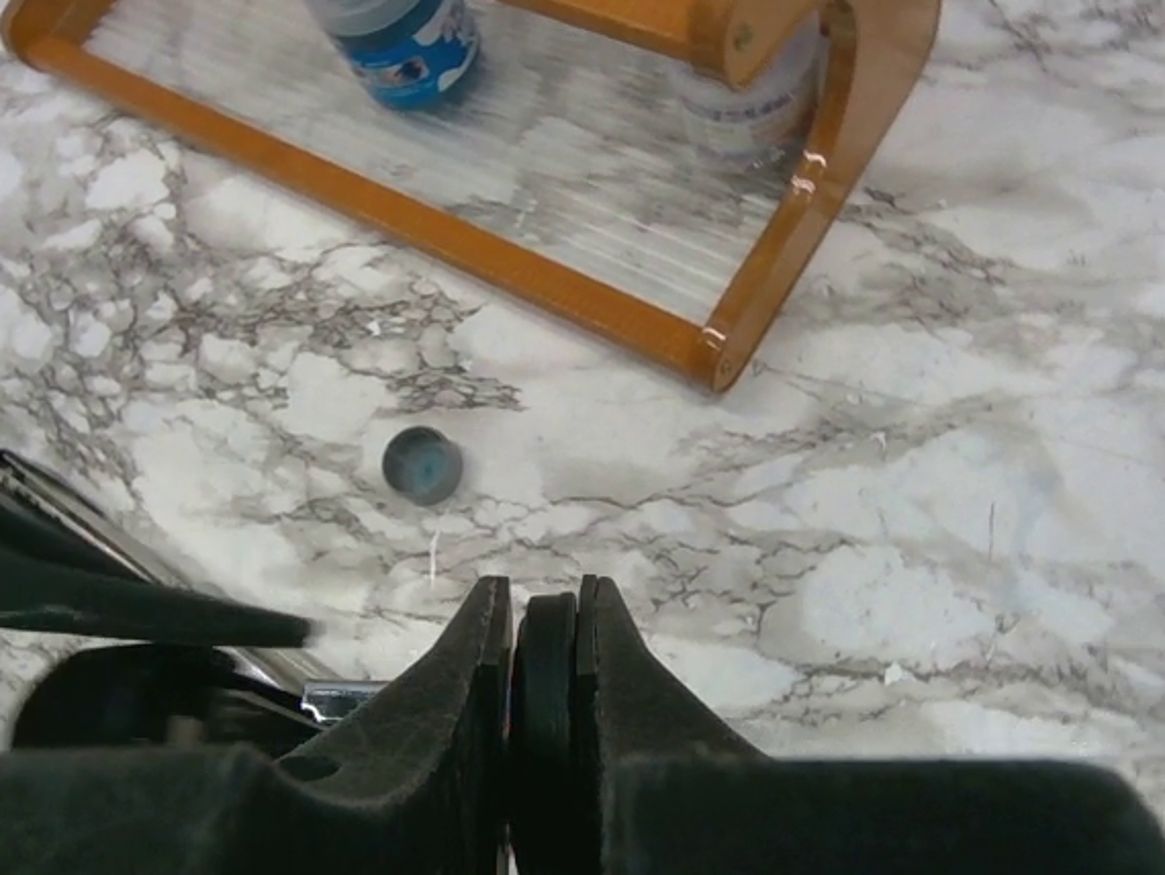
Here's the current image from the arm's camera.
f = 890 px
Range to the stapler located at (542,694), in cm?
Its depth is about 11.0 cm.
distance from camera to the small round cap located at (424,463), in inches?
It's 15.3 in away.
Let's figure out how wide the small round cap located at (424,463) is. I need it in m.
I'd say 0.037 m.
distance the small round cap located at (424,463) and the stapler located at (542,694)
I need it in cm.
The distance is about 28.9 cm.
